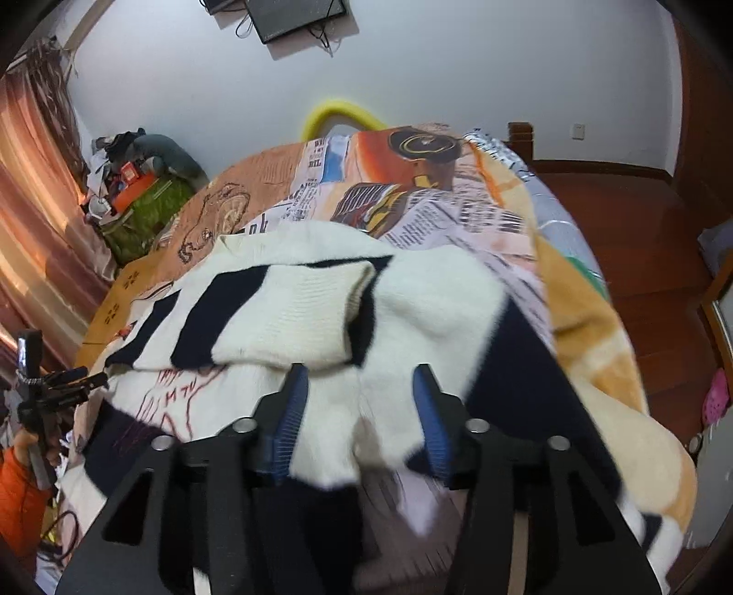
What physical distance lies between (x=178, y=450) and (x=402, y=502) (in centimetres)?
13.5

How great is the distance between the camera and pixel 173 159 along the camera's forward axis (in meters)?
1.199

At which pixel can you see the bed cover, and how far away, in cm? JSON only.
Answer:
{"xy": [591, 321], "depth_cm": 14.9}

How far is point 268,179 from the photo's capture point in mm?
574

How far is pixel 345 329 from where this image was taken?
0.173 metres

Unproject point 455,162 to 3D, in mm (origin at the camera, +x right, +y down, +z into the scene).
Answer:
(163, -237, 410)

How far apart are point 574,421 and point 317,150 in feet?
2.144

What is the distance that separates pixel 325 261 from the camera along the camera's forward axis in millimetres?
239

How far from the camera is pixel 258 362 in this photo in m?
0.193

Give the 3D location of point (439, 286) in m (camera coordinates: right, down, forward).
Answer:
(0.048, -0.011, 0.161)

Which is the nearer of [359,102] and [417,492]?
[417,492]

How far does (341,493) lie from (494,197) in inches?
15.59

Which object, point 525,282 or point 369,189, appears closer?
point 525,282

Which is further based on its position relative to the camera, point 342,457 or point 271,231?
point 271,231

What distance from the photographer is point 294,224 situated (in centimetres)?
32.6

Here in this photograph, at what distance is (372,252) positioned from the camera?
212 millimetres

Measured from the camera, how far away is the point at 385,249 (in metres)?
0.210

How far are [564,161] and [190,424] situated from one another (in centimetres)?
177.6
